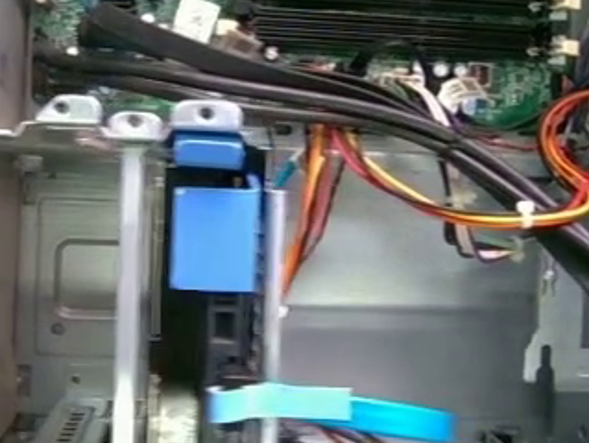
the depth at pixel x=360, y=192?
350mm.
Tell me which of pixel x=263, y=189 and pixel x=540, y=218 sits nearer to the lens.
Pixel x=263, y=189.
hey which is further back, pixel x=242, y=233 or pixel x=567, y=50
Pixel x=567, y=50.
